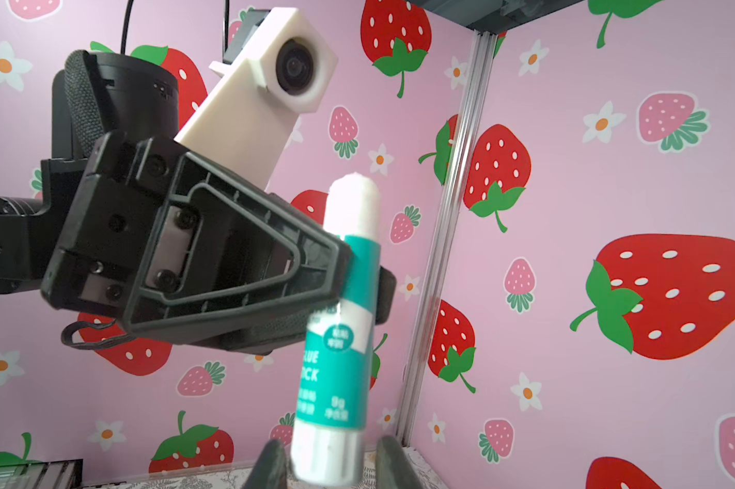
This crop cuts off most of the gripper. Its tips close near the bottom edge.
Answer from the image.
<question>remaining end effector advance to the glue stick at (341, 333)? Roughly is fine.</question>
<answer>approximately 2 cm</answer>
